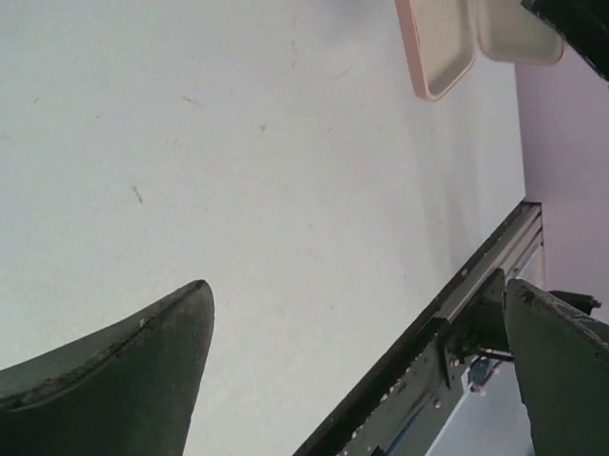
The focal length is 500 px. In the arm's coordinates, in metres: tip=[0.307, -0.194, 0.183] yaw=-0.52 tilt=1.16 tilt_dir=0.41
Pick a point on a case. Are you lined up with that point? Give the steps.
Case: at (437, 23)
Going straight down, the gripper lands at: (85, 254)
Offset right in the picture ~ 0.204 m
Offset up in the picture ~ 0.155 m
Picture right, in the arm's axes = (cos(yaw), sin(yaw)) = (cos(-0.52), sin(-0.52)) = (0.868, -0.497)
Picture up, in the arm's axes = (-sin(yaw), cos(yaw)) = (0.497, 0.868)
Move = offset right * picture right + offset up * picture up = 0.204 * (0.868, -0.497) + 0.155 * (0.497, 0.868) = (0.254, 0.033) m
Goal = tip + move = (0.307, -0.194) + (0.254, 0.033) = (0.561, -0.161) m
Distance to move = sqrt(0.254**2 + 0.033**2) = 0.256 m
Lined up (within 0.02 m)? 0.256 >= 0.02, so no
